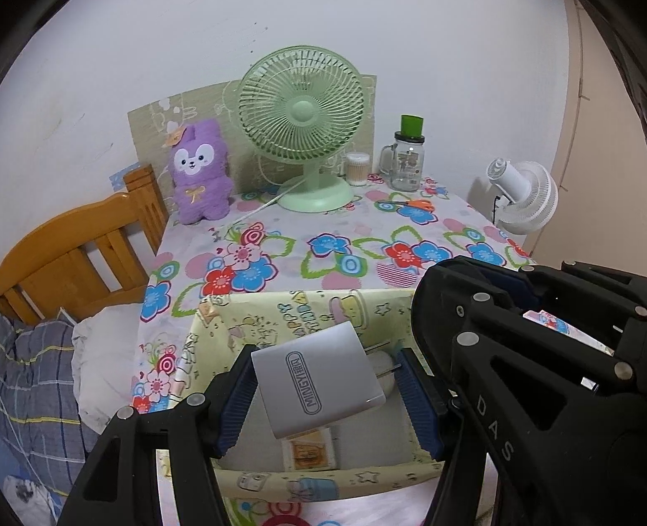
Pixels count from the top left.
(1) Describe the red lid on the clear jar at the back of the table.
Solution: The lid on the clear jar is green, not red.
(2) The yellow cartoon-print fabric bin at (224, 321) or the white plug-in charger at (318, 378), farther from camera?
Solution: The yellow cartoon-print fabric bin is more distant.
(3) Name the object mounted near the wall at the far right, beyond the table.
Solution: It is a small white fan.
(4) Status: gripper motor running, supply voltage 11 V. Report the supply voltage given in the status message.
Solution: The supply voltage is 11 V.
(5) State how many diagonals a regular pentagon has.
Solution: A regular pentagon has five diagonals.
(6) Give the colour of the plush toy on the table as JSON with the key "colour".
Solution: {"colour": "purple"}
